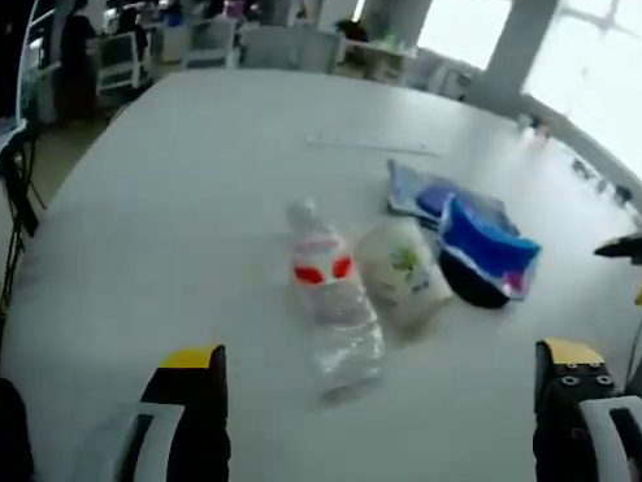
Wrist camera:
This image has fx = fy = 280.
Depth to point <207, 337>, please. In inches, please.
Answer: About 8.2 inches
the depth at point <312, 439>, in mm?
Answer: About 162 millimetres
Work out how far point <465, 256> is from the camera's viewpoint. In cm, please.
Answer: About 26.4 centimetres
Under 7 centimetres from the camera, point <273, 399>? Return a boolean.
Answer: False
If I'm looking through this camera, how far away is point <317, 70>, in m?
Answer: About 1.124 metres
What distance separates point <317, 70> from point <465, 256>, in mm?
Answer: About 1198 millimetres
